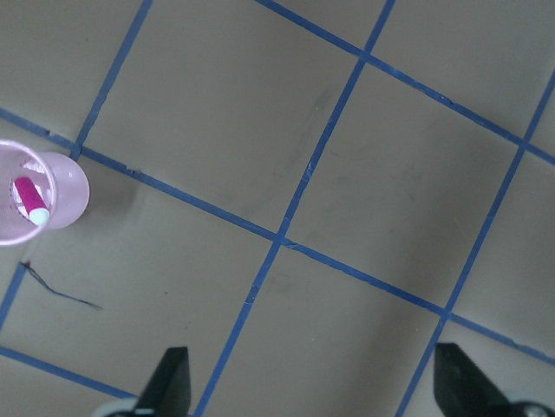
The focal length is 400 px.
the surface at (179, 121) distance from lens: 45.5 centimetres
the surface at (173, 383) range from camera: 12.6 centimetres
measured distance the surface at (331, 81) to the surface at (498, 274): 32.7 centimetres
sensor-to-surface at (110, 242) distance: 45.5 centimetres
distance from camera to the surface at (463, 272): 51.6 centimetres
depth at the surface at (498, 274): 52.2 centimetres
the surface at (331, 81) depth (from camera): 47.5 centimetres
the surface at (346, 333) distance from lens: 50.1 centimetres
